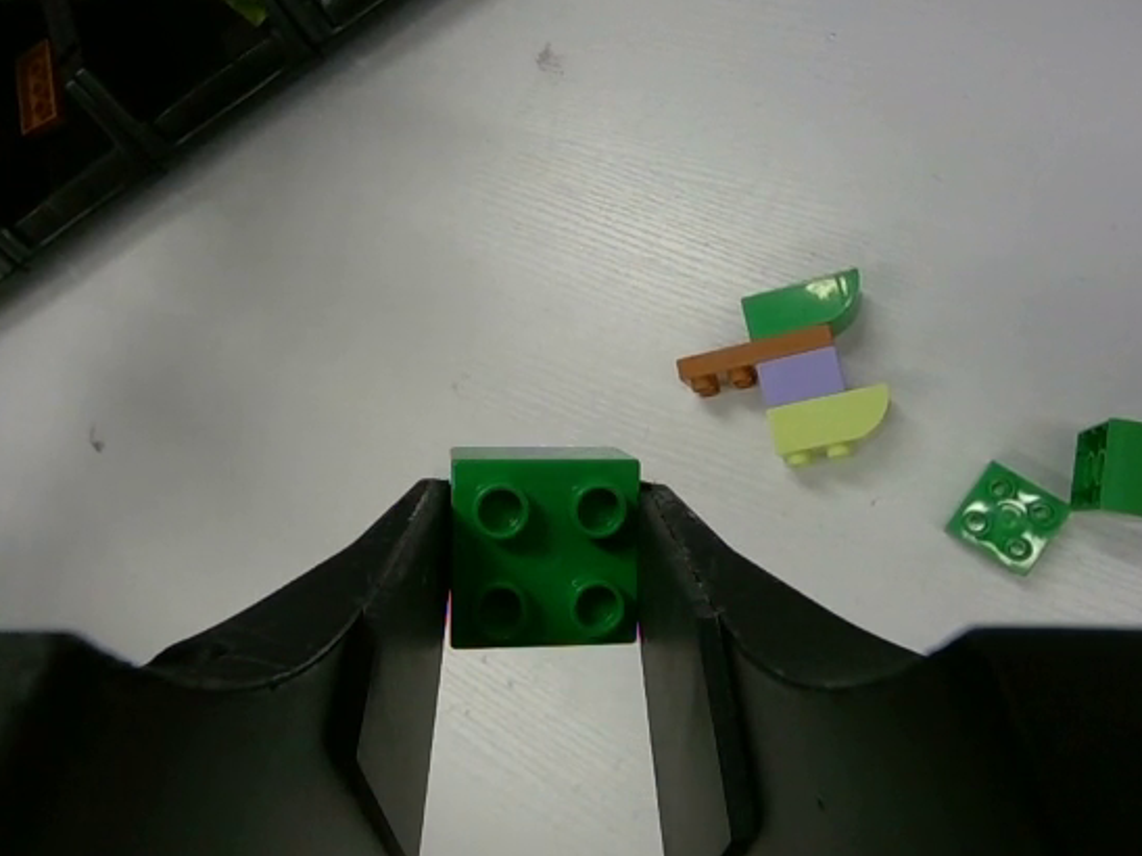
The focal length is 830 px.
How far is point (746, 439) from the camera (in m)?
0.362
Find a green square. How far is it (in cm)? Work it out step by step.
Pixel: (541, 514)
Edge pixels: (545, 449), (545, 644)
Size in pixels = 644 - 449 = 195 px
Real size ~ 3.2 cm
Distance = focal length * real size / size in pixels = 830 * 3.2 / 195 = 13.6 cm
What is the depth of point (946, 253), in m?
0.342
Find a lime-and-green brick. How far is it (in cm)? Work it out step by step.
Pixel: (825, 299)
Edge pixels: (748, 325), (862, 297)
Size in pixels = sqrt((862 - 748)**2 + (325 - 297)**2) = 117 px
Real size ~ 4.5 cm
Distance = focal length * real size / size in pixels = 830 * 4.5 / 117 = 31.9 cm
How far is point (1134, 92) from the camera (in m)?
0.325
